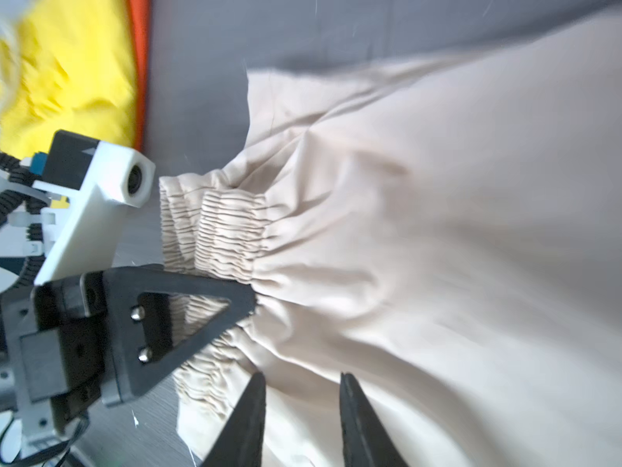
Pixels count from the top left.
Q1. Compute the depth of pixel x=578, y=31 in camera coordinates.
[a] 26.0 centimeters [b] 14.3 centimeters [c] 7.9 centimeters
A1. b

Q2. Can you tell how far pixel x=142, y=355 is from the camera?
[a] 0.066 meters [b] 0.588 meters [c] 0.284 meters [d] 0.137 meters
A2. d

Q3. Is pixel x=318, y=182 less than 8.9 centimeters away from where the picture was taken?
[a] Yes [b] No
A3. b

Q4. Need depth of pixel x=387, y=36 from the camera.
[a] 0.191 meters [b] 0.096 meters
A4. a

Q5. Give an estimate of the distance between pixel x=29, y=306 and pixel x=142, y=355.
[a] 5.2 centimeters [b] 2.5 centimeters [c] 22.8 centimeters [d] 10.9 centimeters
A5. a

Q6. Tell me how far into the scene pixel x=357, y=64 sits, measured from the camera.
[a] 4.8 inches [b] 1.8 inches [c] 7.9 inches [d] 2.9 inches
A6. c

